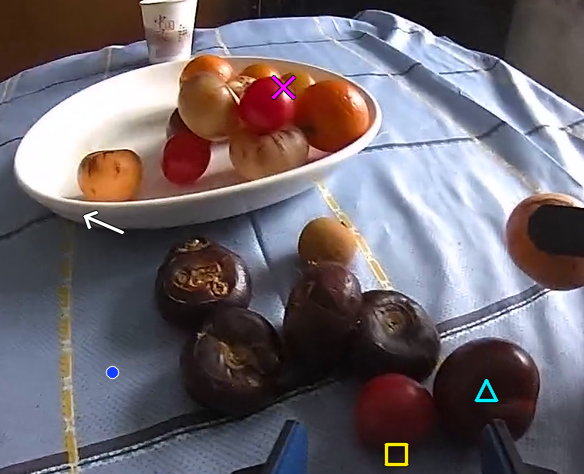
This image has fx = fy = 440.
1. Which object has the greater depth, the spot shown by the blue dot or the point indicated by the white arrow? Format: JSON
{"answer": "point indicated by the white arrow"}
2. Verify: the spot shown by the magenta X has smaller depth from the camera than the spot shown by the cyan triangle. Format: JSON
{"answer": false}
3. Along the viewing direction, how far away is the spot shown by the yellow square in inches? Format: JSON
{"answer_in": 5}
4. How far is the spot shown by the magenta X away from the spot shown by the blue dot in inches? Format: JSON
{"answer_in": 7}
